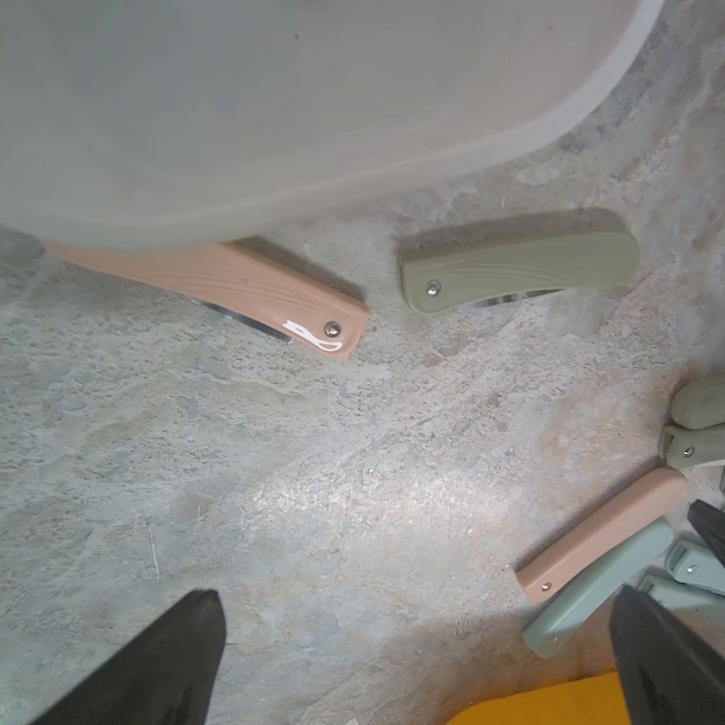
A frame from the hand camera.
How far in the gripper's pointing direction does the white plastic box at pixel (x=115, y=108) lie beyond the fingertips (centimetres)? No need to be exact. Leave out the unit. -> 7
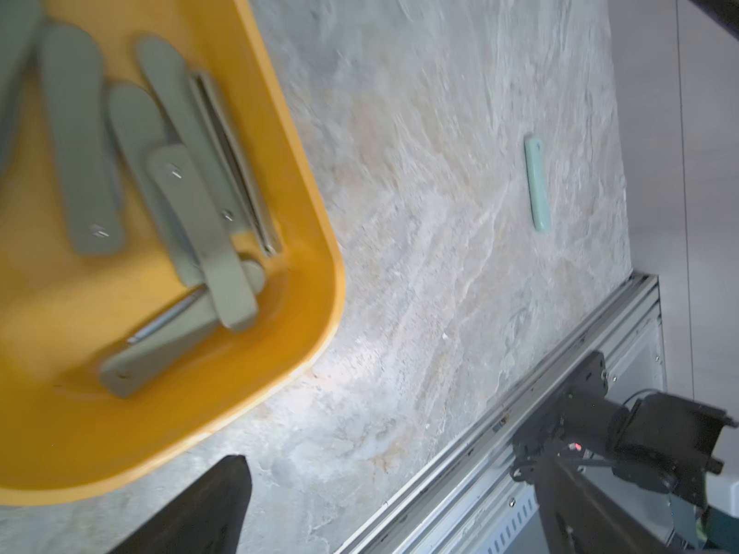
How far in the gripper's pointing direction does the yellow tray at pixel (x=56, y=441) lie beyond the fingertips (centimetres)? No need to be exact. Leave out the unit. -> 3
